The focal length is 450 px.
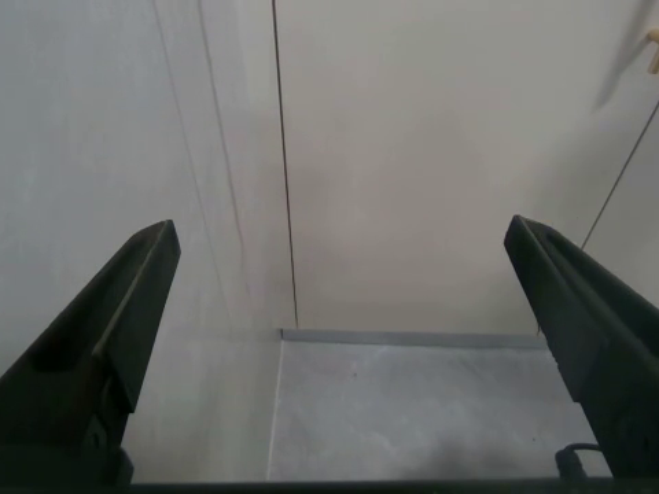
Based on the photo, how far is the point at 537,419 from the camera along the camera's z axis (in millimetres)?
718

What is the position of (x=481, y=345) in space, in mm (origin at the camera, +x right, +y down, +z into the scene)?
(268, 174, 797)

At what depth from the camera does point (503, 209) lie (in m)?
0.551

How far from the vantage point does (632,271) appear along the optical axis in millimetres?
594

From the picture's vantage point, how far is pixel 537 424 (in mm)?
714

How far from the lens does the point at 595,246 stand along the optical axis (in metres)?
0.567

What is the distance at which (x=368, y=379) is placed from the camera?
29.86 inches

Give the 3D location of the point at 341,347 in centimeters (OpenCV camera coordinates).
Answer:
(2.0, 18.0, 79.6)

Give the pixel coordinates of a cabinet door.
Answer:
(451, 165)

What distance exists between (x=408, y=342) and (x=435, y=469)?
209mm

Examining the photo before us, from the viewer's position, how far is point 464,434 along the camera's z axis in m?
0.704

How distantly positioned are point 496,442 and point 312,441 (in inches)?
11.26

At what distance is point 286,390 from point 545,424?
41.9 cm

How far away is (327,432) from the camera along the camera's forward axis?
70.1cm
